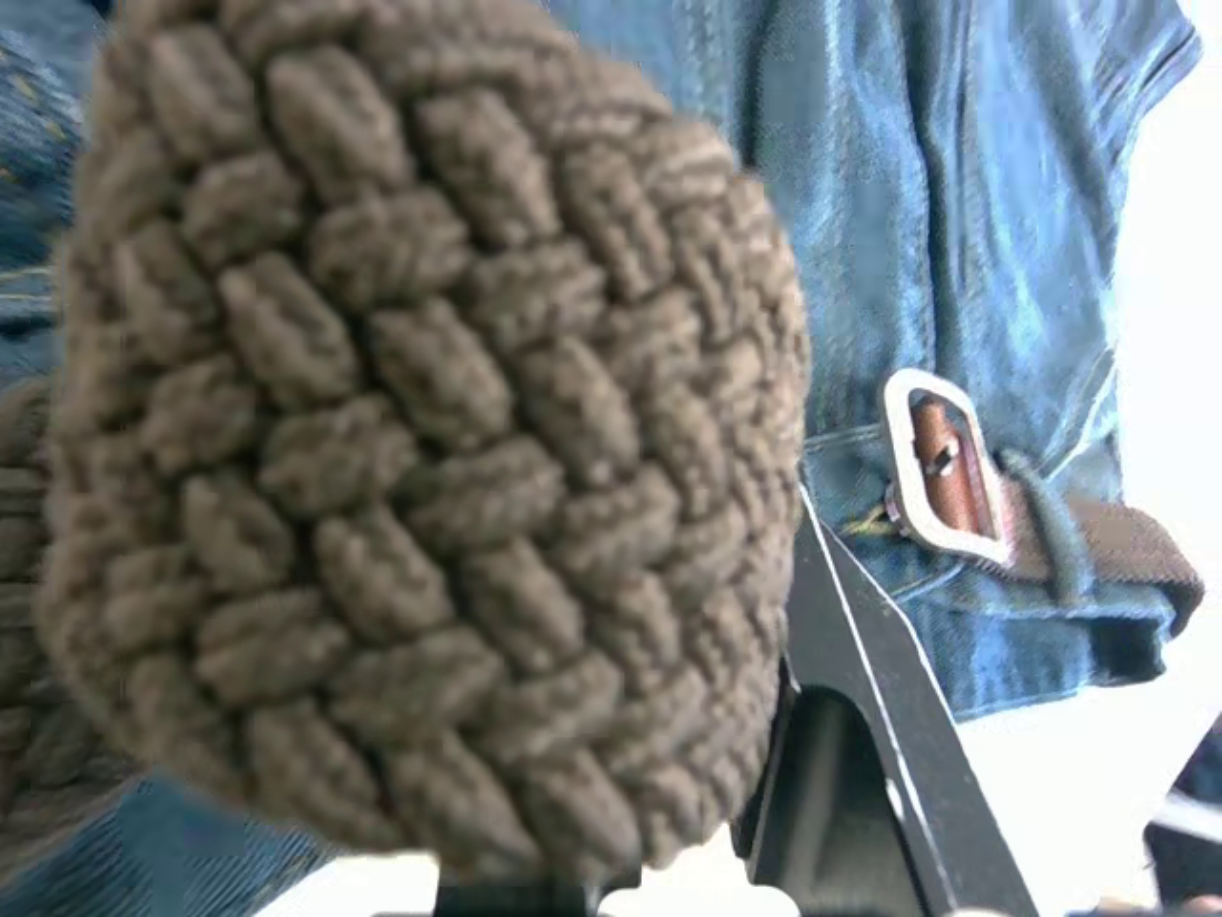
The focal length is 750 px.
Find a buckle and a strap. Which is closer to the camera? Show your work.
Buckle: pixel (909, 507), depth ≈ 17.6 cm
Strap: pixel (1131, 549), depth ≈ 25.3 cm
Comparison: 17.6 < 25.3
Closer: buckle
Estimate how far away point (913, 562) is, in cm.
19.9
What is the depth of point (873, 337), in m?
0.199
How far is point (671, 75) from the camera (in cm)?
17.0
